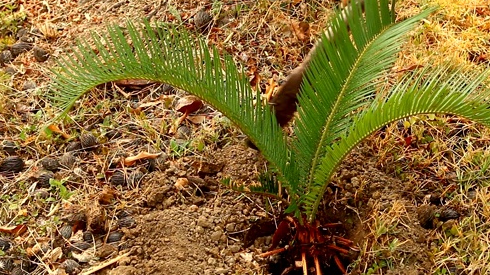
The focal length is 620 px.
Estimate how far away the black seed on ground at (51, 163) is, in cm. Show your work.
Edge pixels: (40, 164), (59, 164)
True span ≈ 7.4 cm
Apparent span = 59 - 40 = 19 px
Distance from the camera = focal length × true span / apparent span = 620 × 7.4 / 19 = 241.5 cm
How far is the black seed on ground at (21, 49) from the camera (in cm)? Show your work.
Edge pixels: (11, 53), (31, 43)
True span ≈ 11.0 cm
Apparent span = √((31 - 11)² + (53 - 43)²) = 22 px
Distance from the camera = focal length × true span / apparent span = 620 × 11.0 / 22 = 310.0 cm
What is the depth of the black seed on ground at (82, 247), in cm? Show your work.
Edge pixels: (70, 248), (92, 245)
True span ≈ 7.6 cm
Apparent span = √((92 - 70)² + (248 - 245)²) = 22 px
Distance from the camera = focal length × true span / apparent span = 620 × 7.6 / 22 = 214.2 cm
